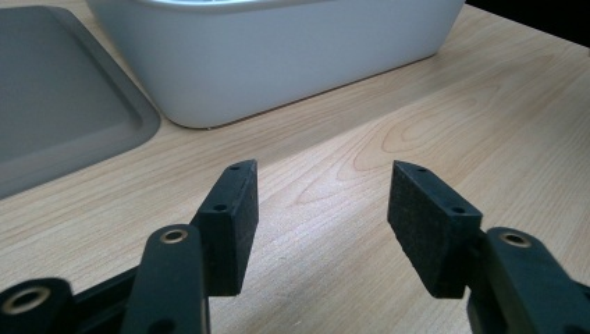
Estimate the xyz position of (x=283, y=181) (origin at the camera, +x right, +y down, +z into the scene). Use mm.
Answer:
(-7, 8, 172)

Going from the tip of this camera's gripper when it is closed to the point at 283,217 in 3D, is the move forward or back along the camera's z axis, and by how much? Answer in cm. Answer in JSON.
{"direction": "forward", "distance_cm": 4.3}

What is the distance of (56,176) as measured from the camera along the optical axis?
0.509 ft

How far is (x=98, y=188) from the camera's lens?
15.3 cm

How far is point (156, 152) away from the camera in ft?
0.58

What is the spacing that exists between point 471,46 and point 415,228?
35.4cm

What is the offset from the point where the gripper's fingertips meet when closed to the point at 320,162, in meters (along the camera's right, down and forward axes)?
(0.006, -0.005, 0.074)

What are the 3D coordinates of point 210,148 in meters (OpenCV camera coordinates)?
(-0.051, -0.012, 0.184)

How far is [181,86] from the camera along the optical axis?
166 millimetres

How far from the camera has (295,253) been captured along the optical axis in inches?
5.56

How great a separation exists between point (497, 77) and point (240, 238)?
330 millimetres

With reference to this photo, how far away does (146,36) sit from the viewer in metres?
0.15

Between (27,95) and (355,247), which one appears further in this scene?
(27,95)

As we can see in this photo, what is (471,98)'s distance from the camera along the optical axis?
0.868 feet

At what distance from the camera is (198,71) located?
0.16 meters

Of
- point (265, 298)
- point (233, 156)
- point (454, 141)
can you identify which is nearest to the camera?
point (265, 298)

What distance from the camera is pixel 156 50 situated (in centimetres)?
15.4

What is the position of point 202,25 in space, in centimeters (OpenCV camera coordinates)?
(-4.3, -6.6, 14.1)

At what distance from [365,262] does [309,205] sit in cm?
4.0

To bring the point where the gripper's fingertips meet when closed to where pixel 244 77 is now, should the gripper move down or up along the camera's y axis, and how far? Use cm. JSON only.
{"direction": "up", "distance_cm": 5.4}

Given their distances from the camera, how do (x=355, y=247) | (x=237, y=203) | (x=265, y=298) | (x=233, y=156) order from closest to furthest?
(x=237, y=203)
(x=265, y=298)
(x=355, y=247)
(x=233, y=156)

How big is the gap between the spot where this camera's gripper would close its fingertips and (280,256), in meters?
0.05

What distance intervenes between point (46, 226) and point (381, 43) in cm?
24.6

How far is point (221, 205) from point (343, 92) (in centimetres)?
19.5

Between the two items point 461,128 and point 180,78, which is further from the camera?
point 461,128

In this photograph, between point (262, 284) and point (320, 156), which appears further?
point (320, 156)

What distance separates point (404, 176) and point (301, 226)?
74 millimetres
